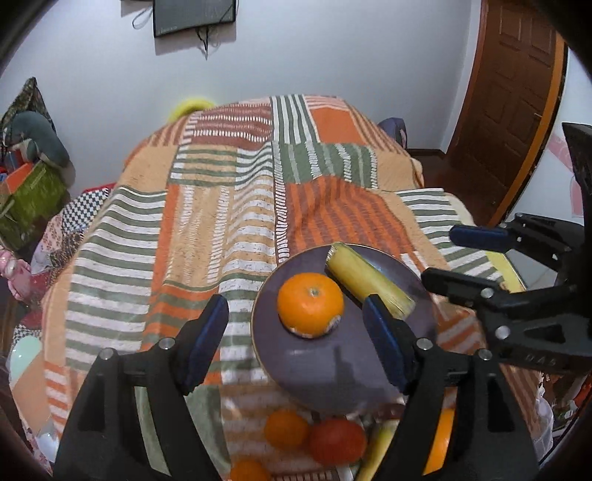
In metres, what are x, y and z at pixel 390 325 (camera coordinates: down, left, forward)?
(0.038, -0.041, 0.088)

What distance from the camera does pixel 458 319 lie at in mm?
218

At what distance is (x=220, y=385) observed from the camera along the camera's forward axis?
0.174 metres

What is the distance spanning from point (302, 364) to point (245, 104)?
1.905 feet

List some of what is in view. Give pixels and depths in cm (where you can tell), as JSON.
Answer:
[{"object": "dark purple plate", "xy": [326, 374], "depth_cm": 18.4}, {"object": "brown wooden door", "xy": [507, 93]}, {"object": "small orange fruit", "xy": [286, 426], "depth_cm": 13.2}]

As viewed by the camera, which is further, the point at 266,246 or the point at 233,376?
the point at 266,246

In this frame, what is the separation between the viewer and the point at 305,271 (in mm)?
257

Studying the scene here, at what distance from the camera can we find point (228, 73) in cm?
91.5

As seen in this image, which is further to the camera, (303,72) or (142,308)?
(303,72)

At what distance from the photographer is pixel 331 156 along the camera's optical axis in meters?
0.421

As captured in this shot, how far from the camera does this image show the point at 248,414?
15.7cm

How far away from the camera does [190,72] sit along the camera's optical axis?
0.833 m

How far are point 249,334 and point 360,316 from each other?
116 mm

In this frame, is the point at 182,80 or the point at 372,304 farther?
the point at 182,80

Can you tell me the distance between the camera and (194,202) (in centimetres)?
34.1

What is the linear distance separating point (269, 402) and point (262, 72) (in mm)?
1320

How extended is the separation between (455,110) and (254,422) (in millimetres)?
2367

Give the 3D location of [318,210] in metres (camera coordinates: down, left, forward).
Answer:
(-0.042, -0.033, 0.340)
